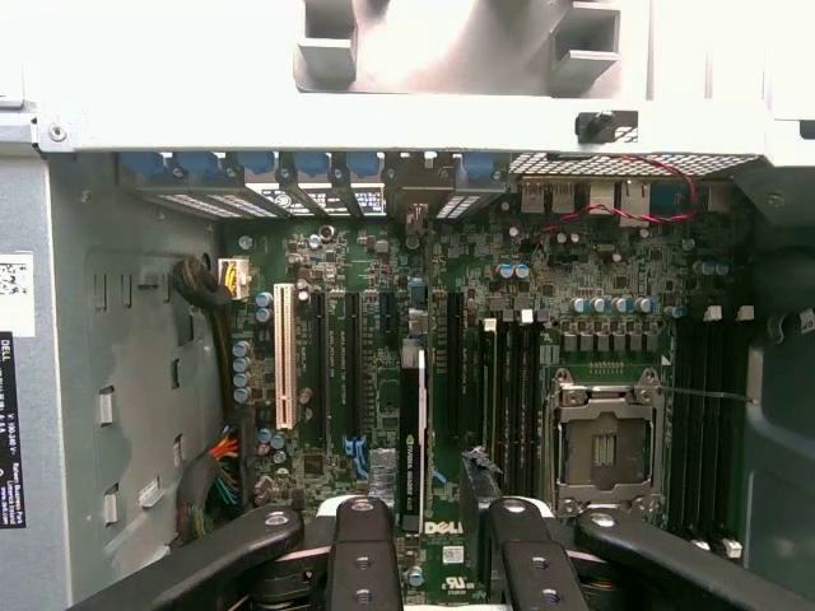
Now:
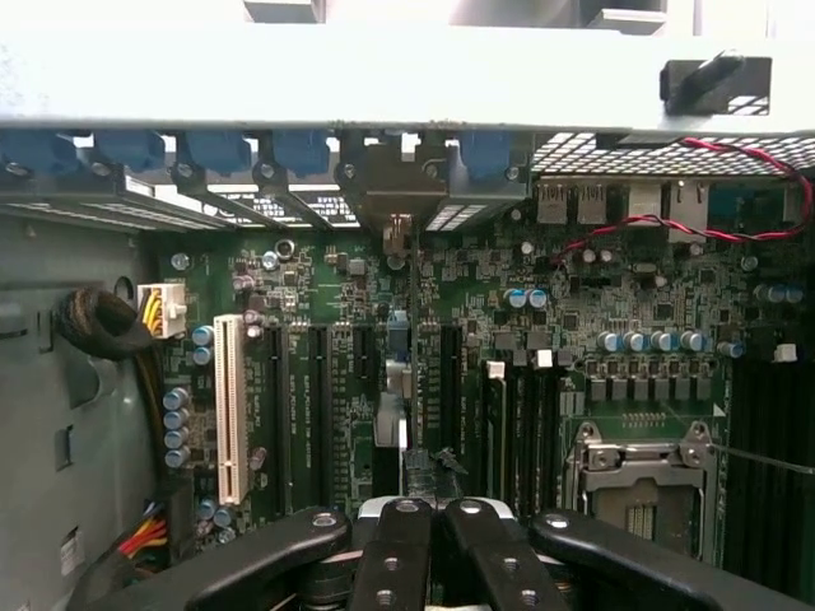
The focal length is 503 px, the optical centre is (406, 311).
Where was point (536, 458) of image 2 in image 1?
[522, 397]
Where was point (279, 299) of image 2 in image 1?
[321, 272]
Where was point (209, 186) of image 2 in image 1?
[299, 184]
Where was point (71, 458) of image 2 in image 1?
[178, 382]
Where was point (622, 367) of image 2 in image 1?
[589, 325]
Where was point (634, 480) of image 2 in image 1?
[598, 414]
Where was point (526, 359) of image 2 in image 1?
[513, 317]
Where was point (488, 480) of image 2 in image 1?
[484, 413]
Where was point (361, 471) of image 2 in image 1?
[384, 407]
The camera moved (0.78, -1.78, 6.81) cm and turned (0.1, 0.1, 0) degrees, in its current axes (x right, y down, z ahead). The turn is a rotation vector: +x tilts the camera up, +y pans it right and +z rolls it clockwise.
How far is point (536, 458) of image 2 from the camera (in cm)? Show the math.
Match in image 1: (522, 397)
Lens distortion: small
Corrected for the turn = (522, 397) rotated by (-0.1, -0.1, 0) degrees = (521, 398)
Disparity in y = 398 − 458 = -60 px
Pixels from centre = 398 − 311 = 87 px
Depth = (focal length × move down − pixels from centre × move ahead) ÷ disparity = (503 × (-1.78) − 87 × 6.81) ÷ (-60) = (-895.34 − 592.47) ÷ (-60) = -1487.81 ÷ (-60) = 24.8 cm
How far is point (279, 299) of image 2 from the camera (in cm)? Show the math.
Match in image 1: (321, 272)
Lens distortion: small
Corrected for the turn = (321, 272) rotated by (-0.1, -0.1, 0) degrees = (320, 273)
Disparity in x = 320 − 279 = 41 px
Pixels from centre = 320 − 406 = -86 px
Depth = (focal length × move right − pixels from centre × move ahead) ÷ disparity = (503 × 0.78 − (-86) × 6.81) ÷ 41 = (392.34 − (-585.66)) ÷ 41 = 978 ÷ 41 = 23.9 cm
